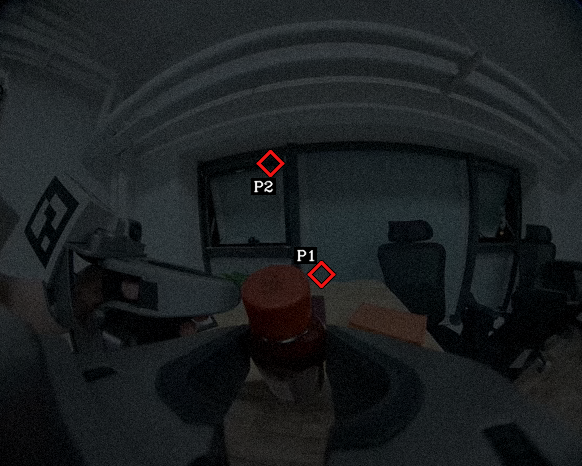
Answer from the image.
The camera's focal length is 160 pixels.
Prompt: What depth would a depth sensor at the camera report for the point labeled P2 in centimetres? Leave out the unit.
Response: 136

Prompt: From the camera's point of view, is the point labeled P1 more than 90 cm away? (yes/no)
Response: yes

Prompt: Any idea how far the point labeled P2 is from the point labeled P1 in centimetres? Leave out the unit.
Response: 107

